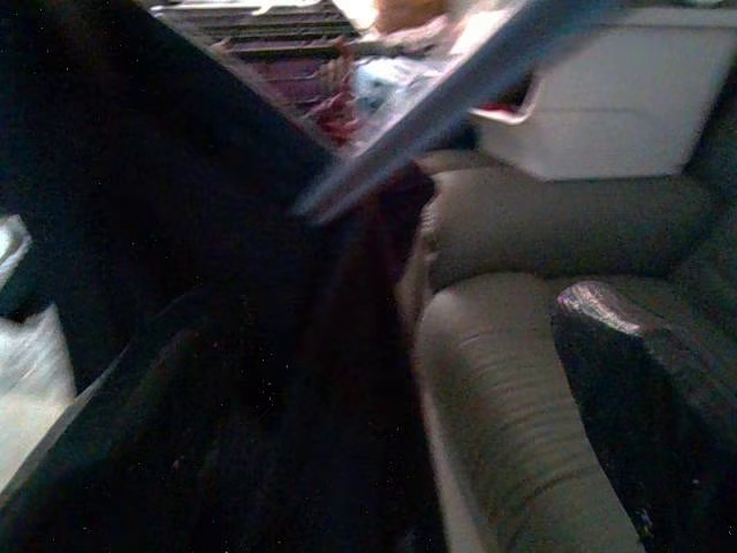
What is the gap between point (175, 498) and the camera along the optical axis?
0.221ft

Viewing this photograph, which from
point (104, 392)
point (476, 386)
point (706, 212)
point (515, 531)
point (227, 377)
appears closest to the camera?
point (104, 392)

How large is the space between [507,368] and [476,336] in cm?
7.6

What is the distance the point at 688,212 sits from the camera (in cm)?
84.6

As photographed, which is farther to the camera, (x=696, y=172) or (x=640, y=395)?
(x=696, y=172)

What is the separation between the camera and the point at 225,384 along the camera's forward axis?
3.38 inches

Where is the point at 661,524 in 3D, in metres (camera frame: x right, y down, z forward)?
(0.042, 0.036, 0.064)

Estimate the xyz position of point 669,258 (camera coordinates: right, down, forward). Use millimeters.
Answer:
(573, -26, 860)

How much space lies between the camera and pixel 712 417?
5.8 centimetres

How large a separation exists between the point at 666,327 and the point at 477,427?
582mm

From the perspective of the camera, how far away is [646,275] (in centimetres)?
86.7

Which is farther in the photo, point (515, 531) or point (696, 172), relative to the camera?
point (696, 172)

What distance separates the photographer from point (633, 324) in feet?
0.246

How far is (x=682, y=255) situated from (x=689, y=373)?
0.963 metres

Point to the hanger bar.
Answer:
(438, 127)

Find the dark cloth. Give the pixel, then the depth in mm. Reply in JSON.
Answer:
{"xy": [229, 380], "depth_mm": 88}

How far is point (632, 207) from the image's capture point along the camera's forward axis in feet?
2.766

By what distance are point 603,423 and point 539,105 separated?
2.724 ft

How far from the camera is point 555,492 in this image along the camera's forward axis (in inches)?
19.38
